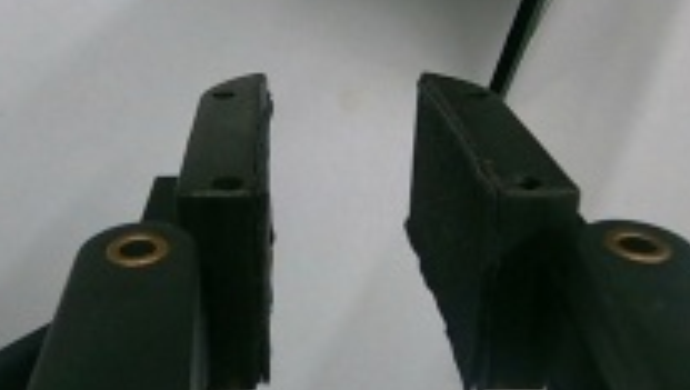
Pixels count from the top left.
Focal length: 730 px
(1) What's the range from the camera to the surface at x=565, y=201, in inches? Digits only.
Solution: 3.2
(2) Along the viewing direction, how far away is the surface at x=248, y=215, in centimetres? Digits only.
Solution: 8.2
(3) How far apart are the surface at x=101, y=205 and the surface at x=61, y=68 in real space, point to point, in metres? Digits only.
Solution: 0.039
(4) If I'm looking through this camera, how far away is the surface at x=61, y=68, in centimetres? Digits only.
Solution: 17.6
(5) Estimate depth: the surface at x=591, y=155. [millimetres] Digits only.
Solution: 218
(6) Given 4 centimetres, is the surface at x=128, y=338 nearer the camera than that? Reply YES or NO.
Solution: NO
